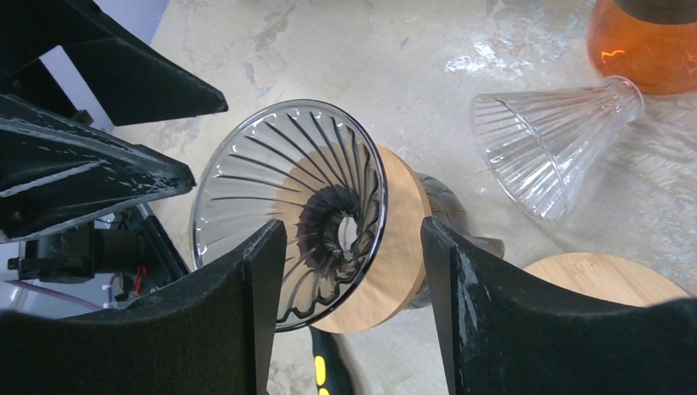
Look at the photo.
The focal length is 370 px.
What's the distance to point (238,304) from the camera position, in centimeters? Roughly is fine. 11 centimeters
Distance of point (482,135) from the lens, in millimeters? 289 millimeters
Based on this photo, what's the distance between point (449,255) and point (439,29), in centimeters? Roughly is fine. 26 centimeters
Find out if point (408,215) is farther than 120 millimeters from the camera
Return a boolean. true
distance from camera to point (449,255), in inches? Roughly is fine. 5 inches
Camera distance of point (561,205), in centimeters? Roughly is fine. 25 centimeters
